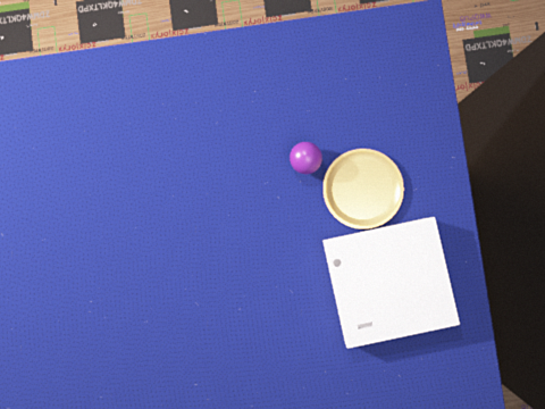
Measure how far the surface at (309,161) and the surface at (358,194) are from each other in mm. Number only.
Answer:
115
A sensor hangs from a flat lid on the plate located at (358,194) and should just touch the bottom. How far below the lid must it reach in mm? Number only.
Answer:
8
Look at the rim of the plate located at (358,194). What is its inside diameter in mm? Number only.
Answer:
134
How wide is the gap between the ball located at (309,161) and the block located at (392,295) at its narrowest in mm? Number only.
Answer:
120
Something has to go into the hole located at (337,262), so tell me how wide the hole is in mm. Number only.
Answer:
15
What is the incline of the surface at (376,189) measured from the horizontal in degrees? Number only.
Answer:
0
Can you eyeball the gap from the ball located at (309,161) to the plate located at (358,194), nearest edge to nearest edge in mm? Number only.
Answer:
19
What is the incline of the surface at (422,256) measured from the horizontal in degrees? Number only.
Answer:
0
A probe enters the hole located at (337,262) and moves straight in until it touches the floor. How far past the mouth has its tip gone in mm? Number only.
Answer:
20
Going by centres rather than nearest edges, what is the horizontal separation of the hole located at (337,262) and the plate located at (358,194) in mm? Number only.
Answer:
139
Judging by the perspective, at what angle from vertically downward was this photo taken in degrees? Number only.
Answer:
5
